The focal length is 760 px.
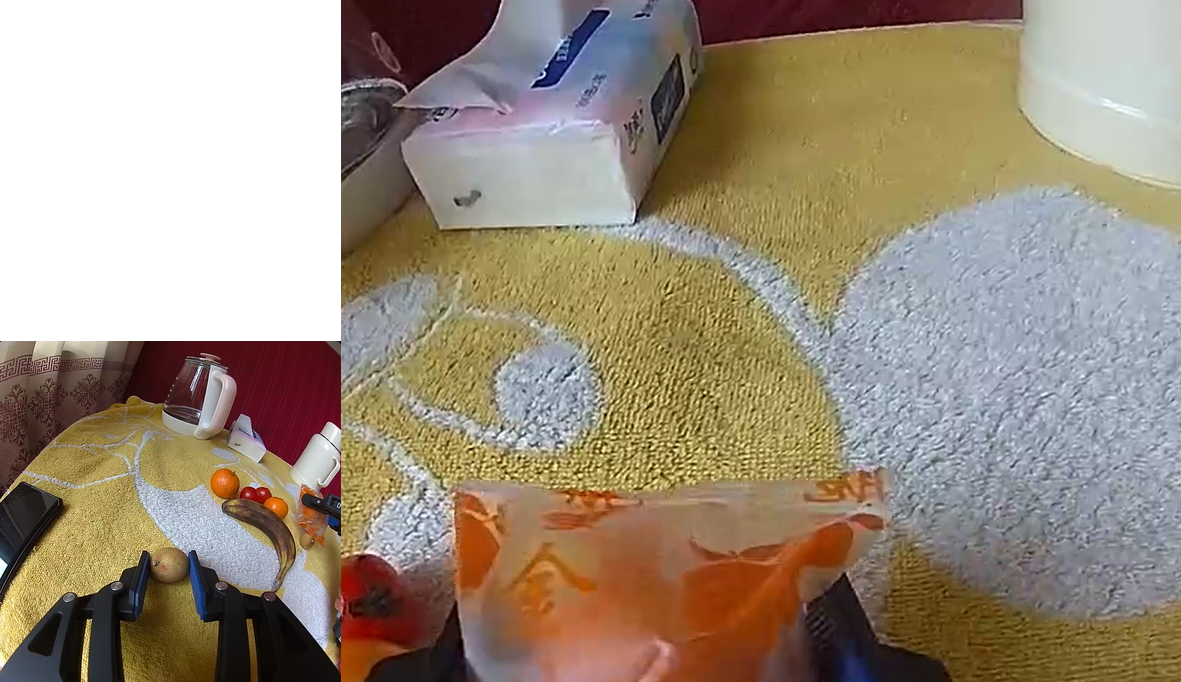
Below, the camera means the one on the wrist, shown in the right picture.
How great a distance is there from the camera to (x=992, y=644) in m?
0.147

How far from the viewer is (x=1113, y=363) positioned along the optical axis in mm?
195

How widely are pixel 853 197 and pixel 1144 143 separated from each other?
117 millimetres

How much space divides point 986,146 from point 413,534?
248mm

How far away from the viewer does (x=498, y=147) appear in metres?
0.262

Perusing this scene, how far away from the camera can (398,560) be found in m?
0.179

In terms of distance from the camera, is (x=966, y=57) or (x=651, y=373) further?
(x=966, y=57)

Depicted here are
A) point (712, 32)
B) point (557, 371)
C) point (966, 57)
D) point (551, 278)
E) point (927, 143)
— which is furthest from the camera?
point (712, 32)

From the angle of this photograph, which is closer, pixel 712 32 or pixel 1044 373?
pixel 1044 373

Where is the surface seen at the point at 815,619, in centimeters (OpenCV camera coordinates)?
(0.9, 4.0, 10.5)

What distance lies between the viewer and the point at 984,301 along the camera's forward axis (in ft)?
0.723

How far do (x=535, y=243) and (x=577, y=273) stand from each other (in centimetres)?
3.3

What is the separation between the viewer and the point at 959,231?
9.72 inches

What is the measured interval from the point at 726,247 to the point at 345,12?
215 mm

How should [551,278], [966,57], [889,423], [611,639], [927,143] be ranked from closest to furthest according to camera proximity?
1. [611,639]
2. [889,423]
3. [551,278]
4. [927,143]
5. [966,57]

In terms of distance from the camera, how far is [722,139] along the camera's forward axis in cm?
31.5

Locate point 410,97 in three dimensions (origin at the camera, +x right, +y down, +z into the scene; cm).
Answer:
(-13.8, -10.1, 27.2)

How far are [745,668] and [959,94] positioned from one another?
28.3 centimetres

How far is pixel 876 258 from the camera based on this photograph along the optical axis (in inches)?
9.54

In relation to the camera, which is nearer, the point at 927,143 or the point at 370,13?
the point at 927,143

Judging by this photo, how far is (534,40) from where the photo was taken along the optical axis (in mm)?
299

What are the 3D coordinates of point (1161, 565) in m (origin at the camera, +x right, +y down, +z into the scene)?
(0.095, 0.049, 0.153)

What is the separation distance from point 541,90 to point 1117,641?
258 mm
